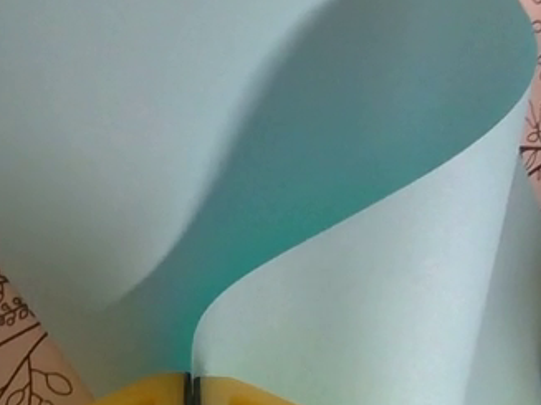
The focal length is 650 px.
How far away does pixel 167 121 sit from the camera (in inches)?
3.85

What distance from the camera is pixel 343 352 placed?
118mm

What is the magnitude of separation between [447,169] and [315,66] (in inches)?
1.38

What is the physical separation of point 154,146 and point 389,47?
0.050 metres

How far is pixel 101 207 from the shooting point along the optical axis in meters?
0.093

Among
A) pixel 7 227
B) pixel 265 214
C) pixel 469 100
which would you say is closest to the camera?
pixel 7 227

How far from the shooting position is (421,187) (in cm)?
12.5

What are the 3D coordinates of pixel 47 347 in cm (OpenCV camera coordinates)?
(-3.3, 2.1, 9.2)

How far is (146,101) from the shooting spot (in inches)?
3.75

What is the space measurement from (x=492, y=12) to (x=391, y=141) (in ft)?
0.118

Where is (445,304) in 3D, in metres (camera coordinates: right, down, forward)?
(0.033, 0.020, 0.131)

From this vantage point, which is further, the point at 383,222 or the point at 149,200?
the point at 383,222

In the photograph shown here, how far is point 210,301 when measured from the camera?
0.347 feet

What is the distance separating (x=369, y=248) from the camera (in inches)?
4.71

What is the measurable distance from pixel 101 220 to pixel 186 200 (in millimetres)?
14

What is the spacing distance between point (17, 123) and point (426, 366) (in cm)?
8.9

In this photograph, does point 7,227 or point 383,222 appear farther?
point 383,222

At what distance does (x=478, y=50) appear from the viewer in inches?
5.22

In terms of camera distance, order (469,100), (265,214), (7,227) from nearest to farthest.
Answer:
1. (7,227)
2. (265,214)
3. (469,100)

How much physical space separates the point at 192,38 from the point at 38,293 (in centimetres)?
4.5

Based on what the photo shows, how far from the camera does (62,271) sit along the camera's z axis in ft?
0.299

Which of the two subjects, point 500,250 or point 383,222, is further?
point 500,250

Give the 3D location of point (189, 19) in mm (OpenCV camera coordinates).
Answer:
(-13, -28, 98)
